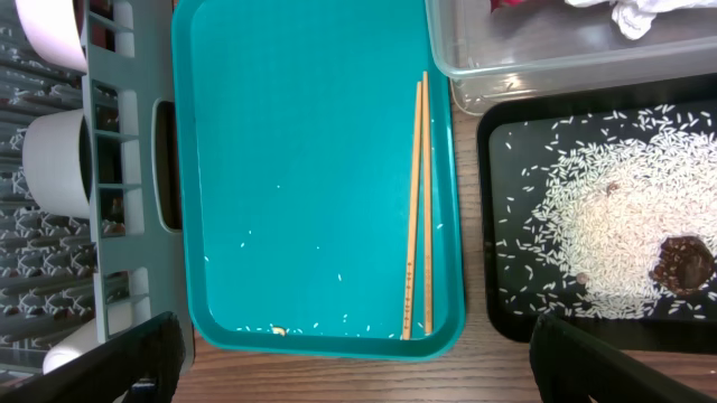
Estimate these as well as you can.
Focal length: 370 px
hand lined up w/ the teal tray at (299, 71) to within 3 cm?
No.

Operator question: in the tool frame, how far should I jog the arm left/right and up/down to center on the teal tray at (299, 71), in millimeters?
60 to the left, 37 up

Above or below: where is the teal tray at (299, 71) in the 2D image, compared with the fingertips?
Above.

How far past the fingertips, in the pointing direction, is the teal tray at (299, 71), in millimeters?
326

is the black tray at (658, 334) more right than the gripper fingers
Yes.

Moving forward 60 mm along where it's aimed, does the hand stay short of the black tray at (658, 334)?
Yes.

